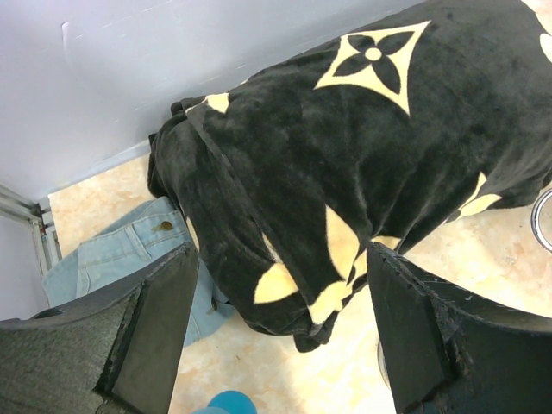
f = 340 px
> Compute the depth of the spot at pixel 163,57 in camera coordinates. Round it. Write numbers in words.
nineteen inches
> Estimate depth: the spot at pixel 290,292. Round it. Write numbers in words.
fifteen inches
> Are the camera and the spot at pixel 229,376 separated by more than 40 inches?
no
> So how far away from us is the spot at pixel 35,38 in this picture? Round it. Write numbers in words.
fifteen inches
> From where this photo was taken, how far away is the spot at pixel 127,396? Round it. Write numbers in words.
three inches
